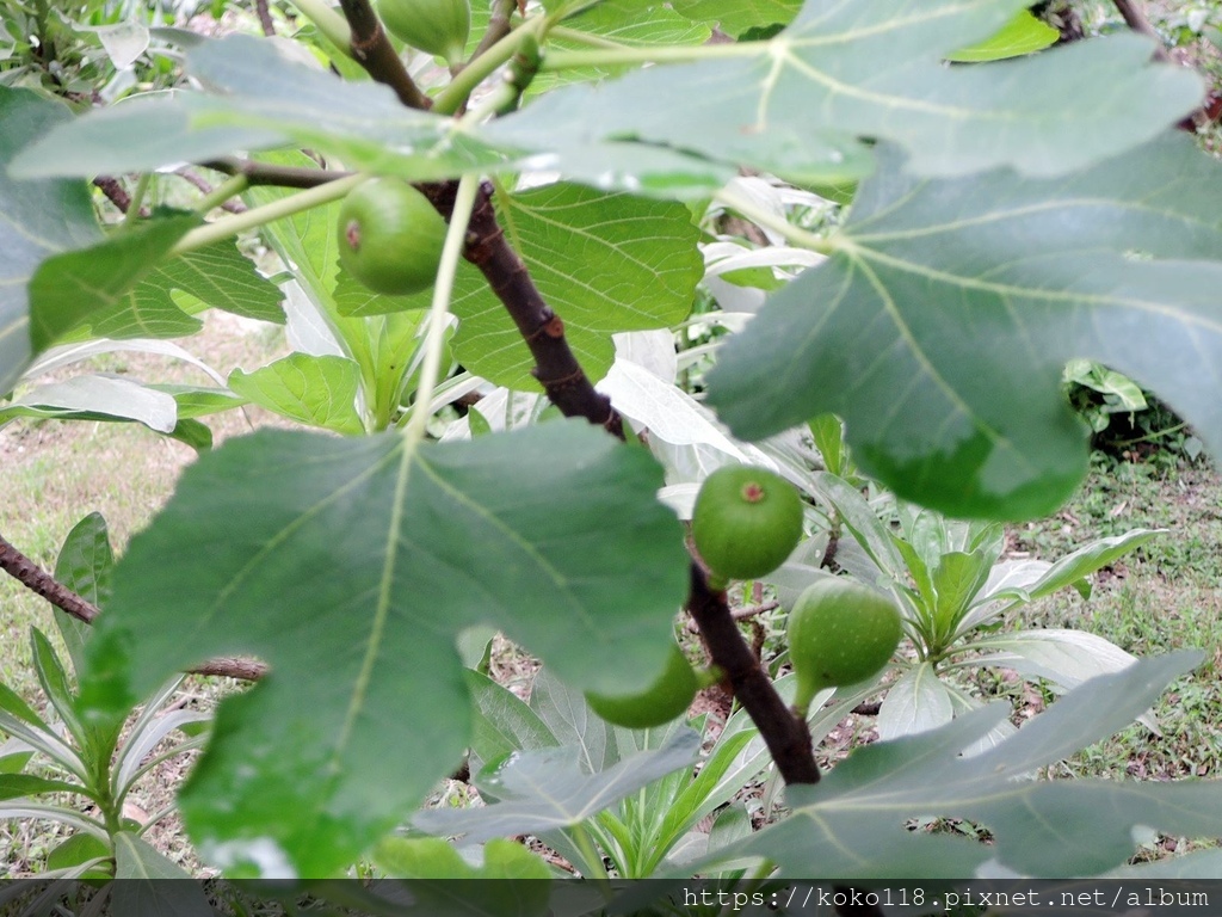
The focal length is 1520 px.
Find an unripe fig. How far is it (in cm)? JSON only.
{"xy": [840, 635], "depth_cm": 45.6}
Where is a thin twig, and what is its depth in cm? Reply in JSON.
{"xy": [753, 684], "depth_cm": 44.3}
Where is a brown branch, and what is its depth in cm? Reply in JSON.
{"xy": [528, 312], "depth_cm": 43.1}
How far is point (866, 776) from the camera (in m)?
0.454
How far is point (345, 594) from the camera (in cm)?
36.1
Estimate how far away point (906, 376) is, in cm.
37.8
